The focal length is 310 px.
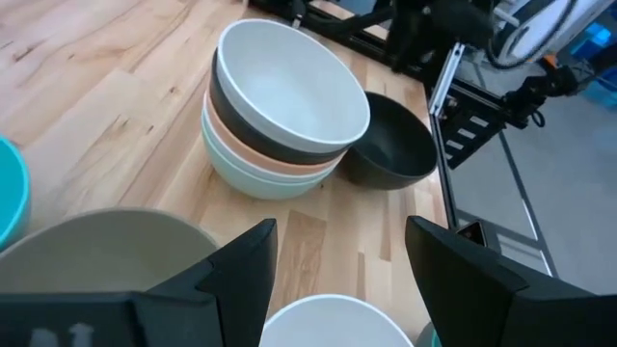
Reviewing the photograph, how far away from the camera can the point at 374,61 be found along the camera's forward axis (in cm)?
67.6

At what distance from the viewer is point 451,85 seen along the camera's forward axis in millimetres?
691

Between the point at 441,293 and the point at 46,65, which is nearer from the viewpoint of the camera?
the point at 441,293

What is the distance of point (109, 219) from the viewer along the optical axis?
8.61 inches

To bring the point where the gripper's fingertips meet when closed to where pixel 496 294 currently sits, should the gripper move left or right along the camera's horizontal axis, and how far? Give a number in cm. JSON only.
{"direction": "right", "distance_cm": 2.6}

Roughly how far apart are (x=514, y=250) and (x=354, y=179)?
5.433ft

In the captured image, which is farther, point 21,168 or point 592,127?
point 592,127

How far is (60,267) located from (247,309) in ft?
0.683

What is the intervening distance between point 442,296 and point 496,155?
8.019 ft

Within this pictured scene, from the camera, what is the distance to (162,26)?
0.479 m

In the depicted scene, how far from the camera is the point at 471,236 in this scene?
39.9cm

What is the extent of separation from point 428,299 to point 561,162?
10.255 feet

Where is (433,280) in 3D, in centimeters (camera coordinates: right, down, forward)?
(3.4, 2.9, 8.6)

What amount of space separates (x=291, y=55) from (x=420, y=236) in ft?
0.933

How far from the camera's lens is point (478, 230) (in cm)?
39.1

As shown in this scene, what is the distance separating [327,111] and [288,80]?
0.055m

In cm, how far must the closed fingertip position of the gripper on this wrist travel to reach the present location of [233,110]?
17.4

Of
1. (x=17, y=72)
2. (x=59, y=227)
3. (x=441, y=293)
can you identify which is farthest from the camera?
(x=17, y=72)

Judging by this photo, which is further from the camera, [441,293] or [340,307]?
[340,307]

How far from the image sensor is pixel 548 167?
7.760 ft

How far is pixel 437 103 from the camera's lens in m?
0.636

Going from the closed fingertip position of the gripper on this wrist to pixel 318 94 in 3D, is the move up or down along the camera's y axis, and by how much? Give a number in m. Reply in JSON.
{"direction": "up", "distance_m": 0.109}

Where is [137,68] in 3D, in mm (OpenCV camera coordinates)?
(-229, -141, 407)

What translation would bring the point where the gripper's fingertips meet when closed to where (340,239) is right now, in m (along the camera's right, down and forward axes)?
(0.025, 0.055, 0.259)

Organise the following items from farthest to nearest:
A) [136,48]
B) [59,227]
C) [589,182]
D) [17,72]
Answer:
1. [589,182]
2. [136,48]
3. [17,72]
4. [59,227]

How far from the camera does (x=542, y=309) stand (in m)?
0.050

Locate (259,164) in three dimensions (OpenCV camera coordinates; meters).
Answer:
(-0.044, -0.010, 0.265)
